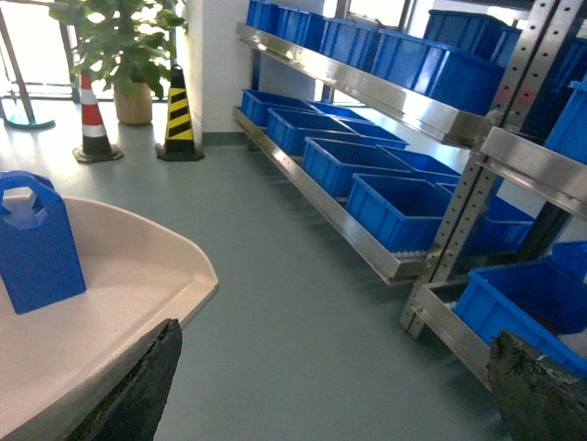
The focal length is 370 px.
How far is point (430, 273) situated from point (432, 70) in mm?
720

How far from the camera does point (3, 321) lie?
0.254 metres

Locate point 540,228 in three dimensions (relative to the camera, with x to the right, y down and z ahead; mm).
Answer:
(1060, 4, 1611)

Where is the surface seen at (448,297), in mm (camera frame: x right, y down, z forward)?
(511, 243, 1270)

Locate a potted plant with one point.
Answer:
(127, 46)

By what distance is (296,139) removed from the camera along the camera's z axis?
2123 mm

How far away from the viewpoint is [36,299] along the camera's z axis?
10.26 inches

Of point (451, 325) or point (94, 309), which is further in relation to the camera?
point (451, 325)

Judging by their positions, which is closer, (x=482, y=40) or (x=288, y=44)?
(x=482, y=40)

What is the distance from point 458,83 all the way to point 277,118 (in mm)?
1287

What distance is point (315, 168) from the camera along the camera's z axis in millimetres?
1910

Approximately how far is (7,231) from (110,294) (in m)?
0.083

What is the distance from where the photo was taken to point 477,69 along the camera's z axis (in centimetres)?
116.7

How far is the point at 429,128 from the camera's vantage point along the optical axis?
1.164 meters

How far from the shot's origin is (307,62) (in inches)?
72.08

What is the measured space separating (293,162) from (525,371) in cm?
203.6

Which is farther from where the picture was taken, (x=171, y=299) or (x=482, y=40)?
(x=482, y=40)

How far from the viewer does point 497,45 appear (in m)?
1.270
